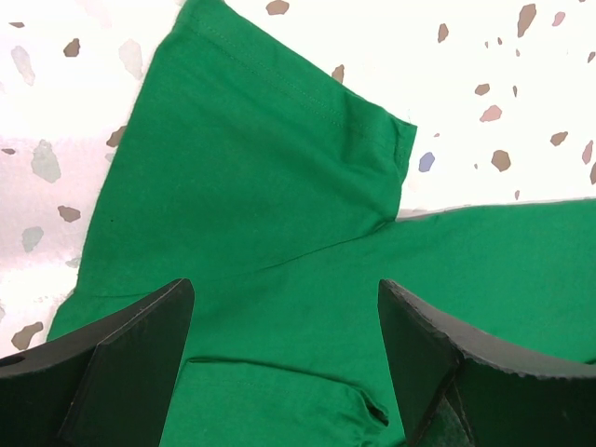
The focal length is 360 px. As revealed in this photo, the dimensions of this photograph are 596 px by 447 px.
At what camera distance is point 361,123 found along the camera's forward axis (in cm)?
23.7

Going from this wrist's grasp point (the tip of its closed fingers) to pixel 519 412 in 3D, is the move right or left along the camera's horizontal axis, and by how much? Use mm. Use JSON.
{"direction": "right", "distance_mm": 41}

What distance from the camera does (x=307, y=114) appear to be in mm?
226

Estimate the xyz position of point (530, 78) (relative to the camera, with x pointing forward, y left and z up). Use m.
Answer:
(0.276, -0.174, 0.114)

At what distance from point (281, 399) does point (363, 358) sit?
0.227 ft

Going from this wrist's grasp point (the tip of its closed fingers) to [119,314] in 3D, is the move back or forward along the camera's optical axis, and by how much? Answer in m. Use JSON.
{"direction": "back", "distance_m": 0.045}

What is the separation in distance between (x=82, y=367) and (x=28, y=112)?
167 millimetres

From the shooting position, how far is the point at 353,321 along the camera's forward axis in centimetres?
26.9

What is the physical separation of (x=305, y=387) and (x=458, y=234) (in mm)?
167

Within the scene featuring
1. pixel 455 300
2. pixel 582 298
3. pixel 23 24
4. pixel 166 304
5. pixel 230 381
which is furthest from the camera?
pixel 582 298

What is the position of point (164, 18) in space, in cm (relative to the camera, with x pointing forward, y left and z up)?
(19.0, 7.4, 11.0)

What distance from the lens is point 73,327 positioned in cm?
20.6

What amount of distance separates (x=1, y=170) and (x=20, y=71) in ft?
0.166

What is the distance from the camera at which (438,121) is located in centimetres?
25.8

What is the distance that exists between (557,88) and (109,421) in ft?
1.170

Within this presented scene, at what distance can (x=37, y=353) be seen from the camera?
7.7 cm

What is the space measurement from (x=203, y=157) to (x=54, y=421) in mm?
164

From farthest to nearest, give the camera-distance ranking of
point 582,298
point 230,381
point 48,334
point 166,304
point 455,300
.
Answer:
point 582,298 → point 455,300 → point 230,381 → point 48,334 → point 166,304

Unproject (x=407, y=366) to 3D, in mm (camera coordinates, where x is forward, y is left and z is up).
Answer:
(109, -31, -42)

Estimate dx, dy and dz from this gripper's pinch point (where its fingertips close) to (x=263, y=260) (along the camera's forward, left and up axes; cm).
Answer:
(8.7, 1.8, 0.3)

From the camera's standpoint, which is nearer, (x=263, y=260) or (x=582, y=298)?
(x=263, y=260)

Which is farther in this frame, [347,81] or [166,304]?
[347,81]

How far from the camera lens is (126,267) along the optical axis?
20.8 cm

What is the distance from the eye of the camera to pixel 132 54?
0.189 meters

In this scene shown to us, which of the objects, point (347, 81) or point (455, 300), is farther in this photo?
point (455, 300)

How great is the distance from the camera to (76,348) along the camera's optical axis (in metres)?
0.079

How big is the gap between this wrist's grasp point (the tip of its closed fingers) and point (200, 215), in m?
0.092
